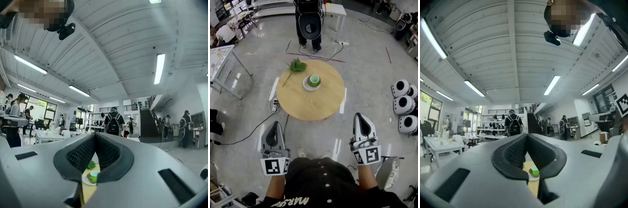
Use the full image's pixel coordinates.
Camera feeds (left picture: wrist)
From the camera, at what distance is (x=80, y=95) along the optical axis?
3860 mm

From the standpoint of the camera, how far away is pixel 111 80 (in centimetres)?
249.5

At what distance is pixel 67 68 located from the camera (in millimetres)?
1836

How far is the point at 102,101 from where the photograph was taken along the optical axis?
4298mm

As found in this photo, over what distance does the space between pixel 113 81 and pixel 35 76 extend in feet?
11.359

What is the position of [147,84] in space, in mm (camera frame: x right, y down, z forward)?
(1906, -828, 2602)

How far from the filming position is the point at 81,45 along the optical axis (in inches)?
46.10

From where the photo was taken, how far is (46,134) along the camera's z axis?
42.56 inches

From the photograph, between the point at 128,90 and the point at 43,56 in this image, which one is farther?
the point at 128,90

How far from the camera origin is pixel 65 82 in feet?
7.585

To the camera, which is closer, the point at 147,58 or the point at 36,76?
the point at 147,58

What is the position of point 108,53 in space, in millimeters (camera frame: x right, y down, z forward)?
(154, -1285, 1430)

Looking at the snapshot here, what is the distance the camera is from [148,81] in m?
2.418

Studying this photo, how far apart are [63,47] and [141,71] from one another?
8.007ft

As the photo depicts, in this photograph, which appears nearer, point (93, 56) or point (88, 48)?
point (88, 48)

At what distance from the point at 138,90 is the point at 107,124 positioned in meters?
2.545

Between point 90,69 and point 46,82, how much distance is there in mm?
2373
